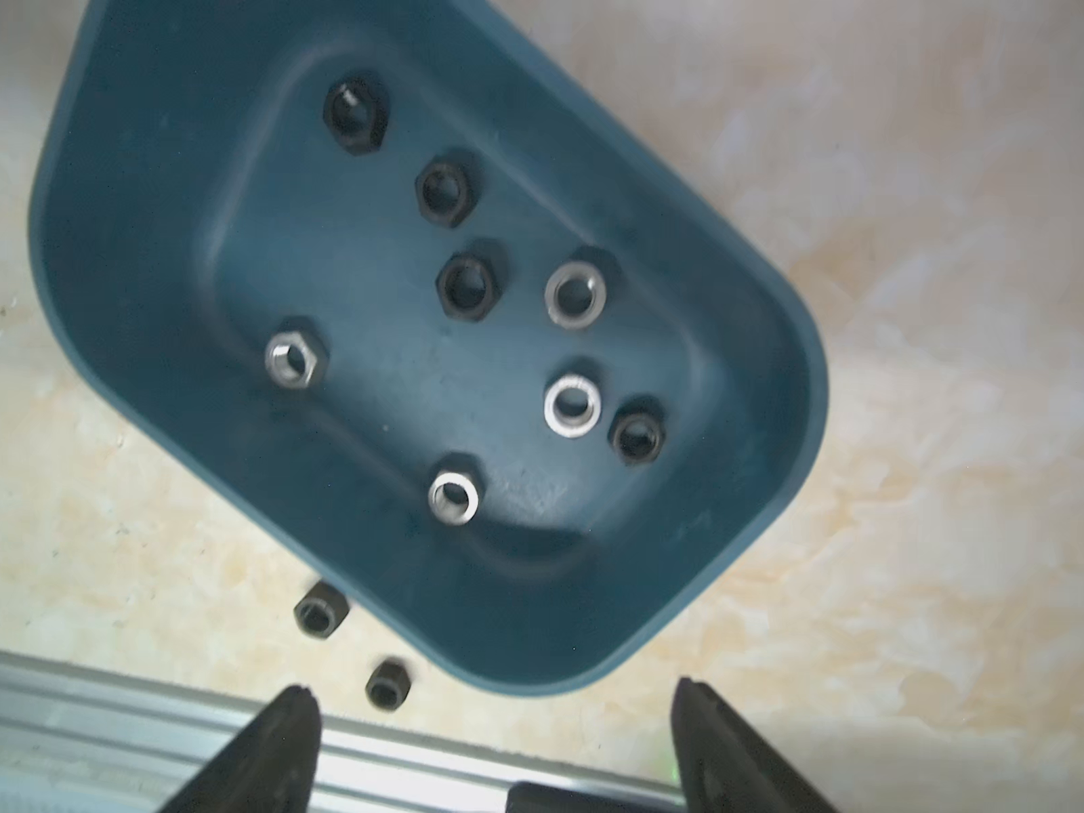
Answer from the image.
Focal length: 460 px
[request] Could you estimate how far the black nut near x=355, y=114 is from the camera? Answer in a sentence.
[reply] I'd estimate 183 millimeters.
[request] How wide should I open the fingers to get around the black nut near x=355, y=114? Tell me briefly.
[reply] Around 25 millimeters, I'd say.
